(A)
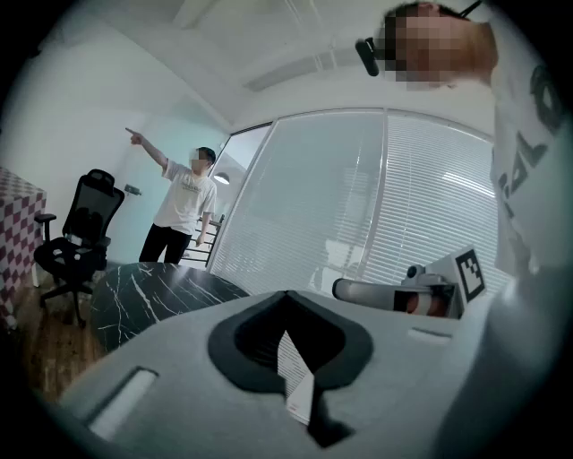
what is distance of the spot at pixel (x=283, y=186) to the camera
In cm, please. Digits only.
101.1
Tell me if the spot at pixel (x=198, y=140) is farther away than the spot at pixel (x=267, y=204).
Yes.
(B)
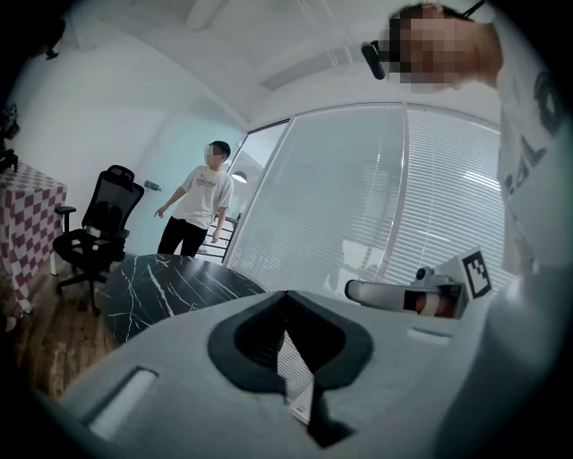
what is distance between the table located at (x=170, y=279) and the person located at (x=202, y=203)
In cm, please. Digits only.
83.8
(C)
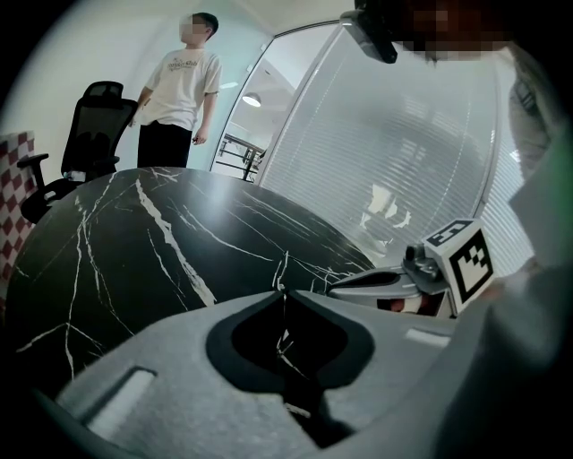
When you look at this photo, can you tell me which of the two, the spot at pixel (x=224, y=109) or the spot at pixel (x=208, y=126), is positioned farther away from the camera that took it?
spot at pixel (x=224, y=109)
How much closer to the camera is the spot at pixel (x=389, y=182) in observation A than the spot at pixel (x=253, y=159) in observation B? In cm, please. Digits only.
179.1
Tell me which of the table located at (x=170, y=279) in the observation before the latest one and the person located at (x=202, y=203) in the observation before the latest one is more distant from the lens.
person
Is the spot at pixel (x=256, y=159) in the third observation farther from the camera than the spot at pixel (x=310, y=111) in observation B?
Yes.
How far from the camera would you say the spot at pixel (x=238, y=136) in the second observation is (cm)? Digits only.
176.0
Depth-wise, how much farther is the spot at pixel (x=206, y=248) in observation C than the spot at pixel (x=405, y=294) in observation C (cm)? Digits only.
7.1
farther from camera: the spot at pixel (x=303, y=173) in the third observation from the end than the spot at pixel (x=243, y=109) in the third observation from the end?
No.
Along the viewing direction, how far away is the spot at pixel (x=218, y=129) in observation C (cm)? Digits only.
118.2
